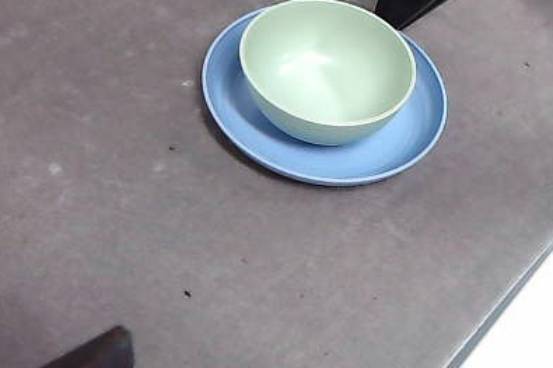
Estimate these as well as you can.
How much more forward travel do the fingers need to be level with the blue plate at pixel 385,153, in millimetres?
383 mm from the fingertips.

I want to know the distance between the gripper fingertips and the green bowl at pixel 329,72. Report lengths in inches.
Around 17.5 in to the green bowl at pixel 329,72.

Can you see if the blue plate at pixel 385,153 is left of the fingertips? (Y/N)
N.

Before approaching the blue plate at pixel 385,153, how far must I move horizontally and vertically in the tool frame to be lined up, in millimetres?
The in-plane displacement from the gripper axis to the blue plate at pixel 385,153 amounts to 11 mm right and 81 mm down.

